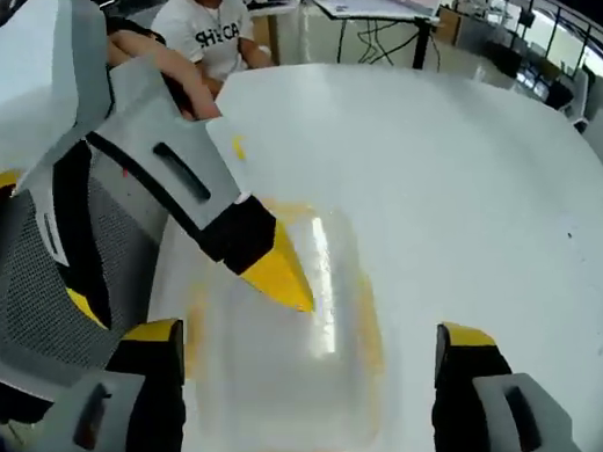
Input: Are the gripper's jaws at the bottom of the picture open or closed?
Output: Open
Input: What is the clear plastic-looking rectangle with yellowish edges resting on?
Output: The white table
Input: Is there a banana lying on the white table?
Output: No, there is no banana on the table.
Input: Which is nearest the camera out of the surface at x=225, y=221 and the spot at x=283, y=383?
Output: surface at x=225, y=221
